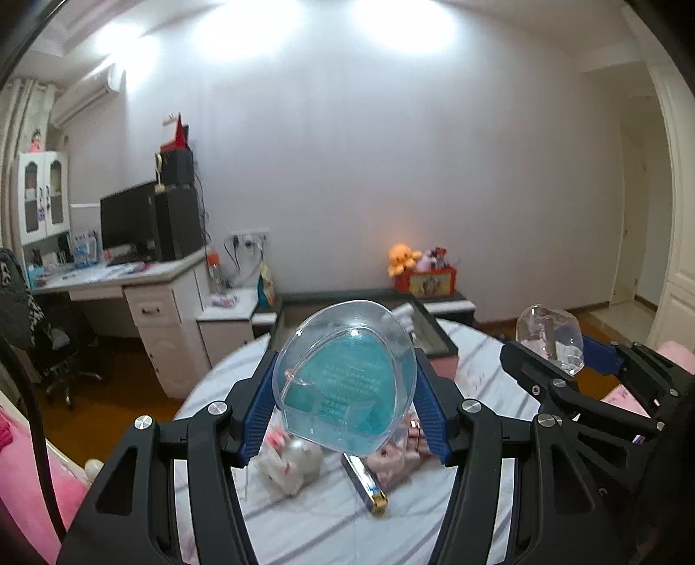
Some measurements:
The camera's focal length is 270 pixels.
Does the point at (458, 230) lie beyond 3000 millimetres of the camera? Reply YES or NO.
NO

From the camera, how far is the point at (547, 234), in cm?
156.0

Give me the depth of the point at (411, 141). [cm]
133.7

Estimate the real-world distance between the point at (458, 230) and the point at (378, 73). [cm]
108.4

